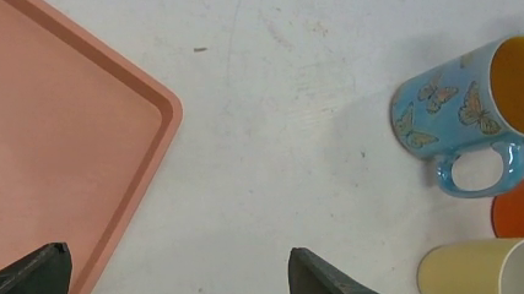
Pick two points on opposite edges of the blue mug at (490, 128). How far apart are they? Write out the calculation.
Actual size ≈ 11.4 cm
Edge pixels: (458, 58), (516, 184)
Size in pixels = √((516 − 458)² + (184 − 58)²) = 139 px
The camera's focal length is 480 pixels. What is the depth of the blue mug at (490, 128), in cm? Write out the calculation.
Distance from the camera = focal length × actual size ÷ size in pixels = 480 × 11.4 ÷ 139 = 39.4 cm
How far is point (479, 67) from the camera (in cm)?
37.5
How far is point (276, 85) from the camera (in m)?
0.441
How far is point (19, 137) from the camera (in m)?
0.360
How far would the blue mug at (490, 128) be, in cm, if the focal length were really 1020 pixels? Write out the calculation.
Distance from the camera = focal length × actual size ÷ size in pixels = 1020 × 11.4 ÷ 139 = 83.7 cm
